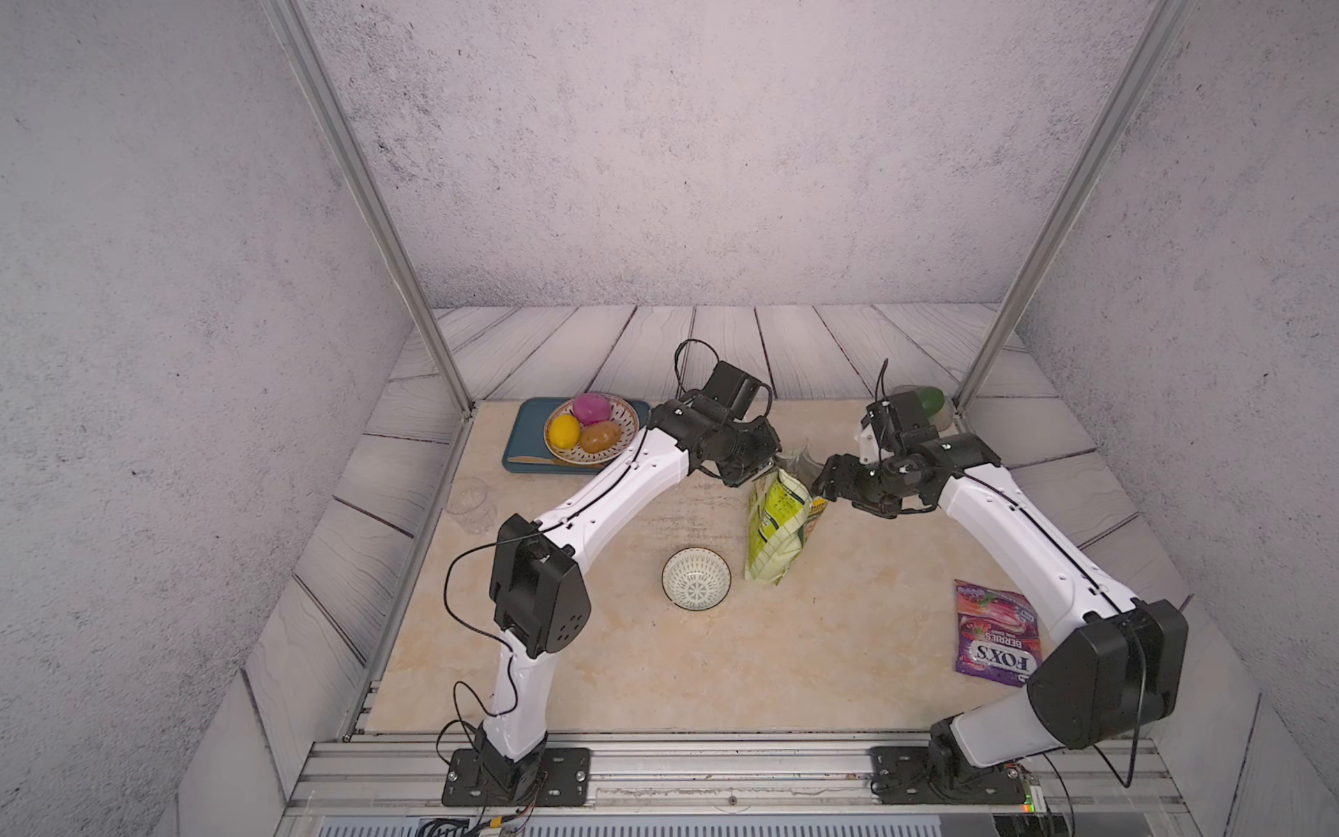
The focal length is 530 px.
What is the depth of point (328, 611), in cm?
80.1
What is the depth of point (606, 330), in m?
1.123
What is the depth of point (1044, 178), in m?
0.893
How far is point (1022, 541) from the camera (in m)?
0.492
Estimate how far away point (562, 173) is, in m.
0.886
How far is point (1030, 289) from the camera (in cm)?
101.4
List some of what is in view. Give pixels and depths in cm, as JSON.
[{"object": "white patterned breakfast bowl", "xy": [694, 578], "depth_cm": 94.0}, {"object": "pink fruit", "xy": [591, 408], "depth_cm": 113.1}, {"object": "aluminium front rail", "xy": [634, 775], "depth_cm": 75.8}, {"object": "yellow lemon", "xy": [564, 430], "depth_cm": 111.2}, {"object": "clear glass cup", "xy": [466, 494], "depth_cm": 103.1}, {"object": "teal tray", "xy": [526, 437], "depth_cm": 116.0}]
